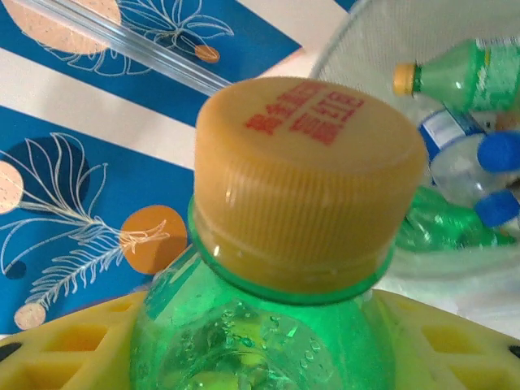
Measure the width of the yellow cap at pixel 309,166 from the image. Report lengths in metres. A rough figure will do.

0.04

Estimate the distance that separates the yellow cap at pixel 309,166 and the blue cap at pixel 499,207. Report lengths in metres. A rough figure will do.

0.28

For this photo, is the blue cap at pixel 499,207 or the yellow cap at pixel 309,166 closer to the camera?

yellow cap

